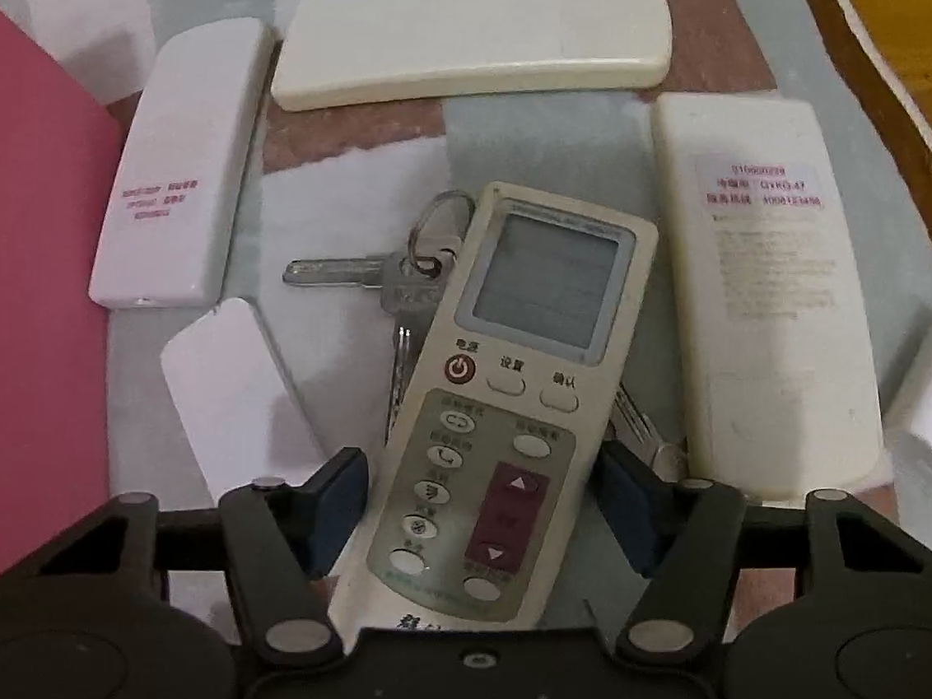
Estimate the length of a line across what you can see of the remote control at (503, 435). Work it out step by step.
Real span ≈ 5.0 cm
Edge pixels: (405, 397), (589, 468)
Apparent span = √((589 − 405)² + (468 − 397)²) = 197 px
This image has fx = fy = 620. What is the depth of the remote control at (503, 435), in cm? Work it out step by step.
Depth = focal length × real span ÷ apparent span = 620 × 5.0 ÷ 197 = 15.7 cm
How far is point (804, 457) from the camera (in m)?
0.14
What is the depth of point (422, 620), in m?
0.14
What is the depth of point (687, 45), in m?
0.20
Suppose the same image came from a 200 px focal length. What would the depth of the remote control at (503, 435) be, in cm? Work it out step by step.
Depth = focal length × real span ÷ apparent span = 200 × 5.0 ÷ 197 = 5.1 cm
